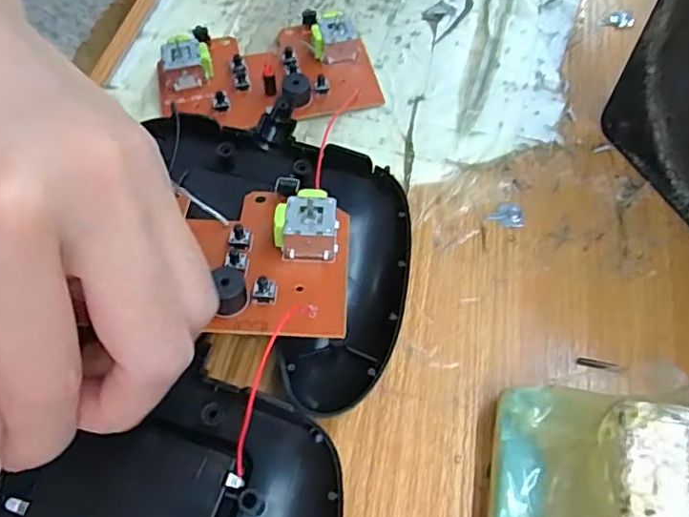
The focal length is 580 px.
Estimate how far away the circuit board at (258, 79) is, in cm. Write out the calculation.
Endpoints: (157, 86), (368, 55)
True size ≈ 8.9 cm
Size in pixels = √((368 − 157)² + (86 − 55)²) = 213 px
Depth = focal length × true size ÷ size in pixels = 580 × 8.9 ÷ 213 = 24.2 cm
